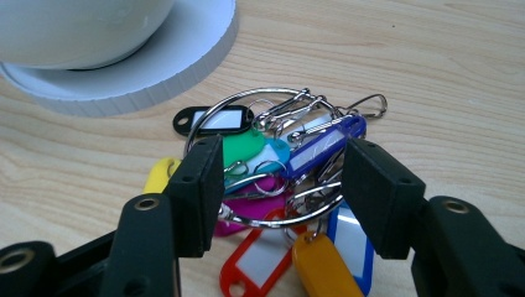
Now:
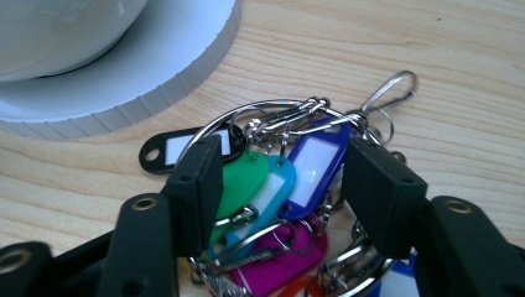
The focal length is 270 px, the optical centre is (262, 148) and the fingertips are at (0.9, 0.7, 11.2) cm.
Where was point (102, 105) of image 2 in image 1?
[134, 88]
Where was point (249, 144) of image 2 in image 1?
[254, 124]
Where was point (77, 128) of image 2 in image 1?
[114, 105]
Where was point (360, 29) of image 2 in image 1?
[332, 34]
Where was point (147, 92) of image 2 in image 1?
[168, 78]
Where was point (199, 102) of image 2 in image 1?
[207, 88]
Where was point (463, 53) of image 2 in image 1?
[411, 50]
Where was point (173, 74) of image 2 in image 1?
[188, 65]
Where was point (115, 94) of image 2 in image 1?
[144, 80]
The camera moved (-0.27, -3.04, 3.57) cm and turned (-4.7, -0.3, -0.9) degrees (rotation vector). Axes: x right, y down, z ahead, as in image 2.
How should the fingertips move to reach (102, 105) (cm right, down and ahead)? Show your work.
Match in image 1: (134, 88)
Lens distortion: small
Corrected for the turn = (134, 88) rotated by (4.7, 0.3, 0.9) degrees = (134, 62)
Disparity in y = 62 - 105 = -43 px
Pixels from centre = 62 - 148 = -86 px
Depth = (focal length × move down - pixels from centre × move ahead) / disparity = (270 × (-3.04) - (-86) × 3.57) / (-43) = (-820.8 - (-307.02)) / (-43) = -513.78 / (-43) = 11.9 cm
Right of the camera = (x - centre x) × depth / focal length = (102 - 262) × 11.9 / 270 = -7.1 cm
Down from the camera = (y - centre y) × depth / focal length = (105 - 148) × 11.9 / 270 = -1.9 cm
Offset = (right, down, depth) - fingertips = (-7.1, -1.9, 11.9) - (0.9, 0.7, 11.2) = (-8.0, -2.6, 0.7) cm
Between the fingers? no
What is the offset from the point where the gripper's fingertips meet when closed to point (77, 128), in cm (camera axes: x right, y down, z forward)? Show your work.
Match in image 1: (114, 105)
Lens distortion: small
Corrected for the turn = (114, 105) rotated by (4.7, 0.3, 0.9) degrees = (114, 80)
Disparity in y = 80 - 128 = -48 px
Pixels from centre = 80 - 148 = -68 px
Depth = (focal length × move down - pixels from centre × move ahead) / disparity = (270 × (-3.04) - (-68) × 3.57) / (-48) = (-820.8 - (-242.76)) / (-48) = -578.04 / (-48) = 12.0 cm
Right of the camera = (x - centre x) × depth / focal length = (77 - 262) × 12.0 / 270 = -8.2 cm
Down from the camera = (y - centre y) × depth / focal length = (128 - 148) × 12.0 / 270 = -0.9 cm
Offset = (right, down, depth) - fingertips = (-8.2, -0.9, 12.0) - (0.9, 0.7, 11.2) = (-9.1, -1.6, 0.8) cm
Between the fingers? no
